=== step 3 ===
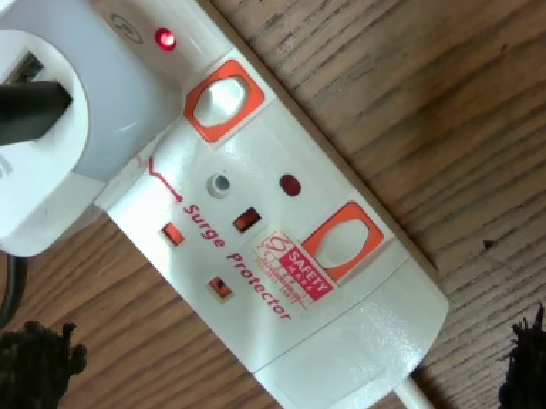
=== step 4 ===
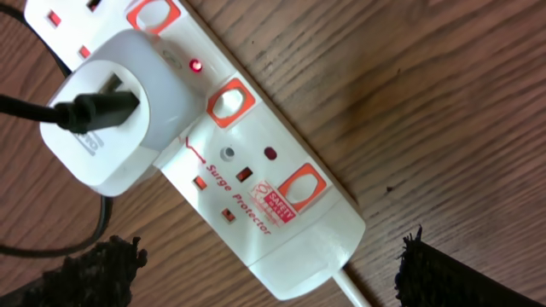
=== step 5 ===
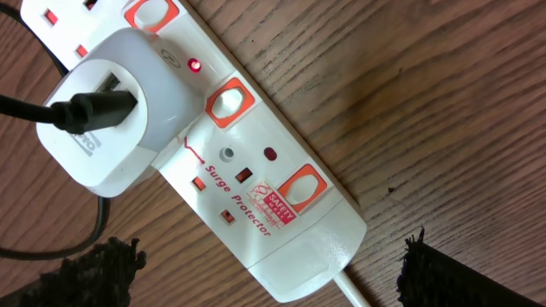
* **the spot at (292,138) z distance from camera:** 14 cm
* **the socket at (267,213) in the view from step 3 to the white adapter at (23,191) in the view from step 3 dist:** 6 cm
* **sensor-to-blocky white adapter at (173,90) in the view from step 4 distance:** 11 cm
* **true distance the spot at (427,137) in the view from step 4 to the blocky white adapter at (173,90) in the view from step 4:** 13 cm
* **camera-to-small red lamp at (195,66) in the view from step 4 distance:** 13 cm
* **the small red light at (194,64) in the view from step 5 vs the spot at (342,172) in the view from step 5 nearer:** the small red light at (194,64) in the view from step 5
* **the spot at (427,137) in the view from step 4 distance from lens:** 14 cm
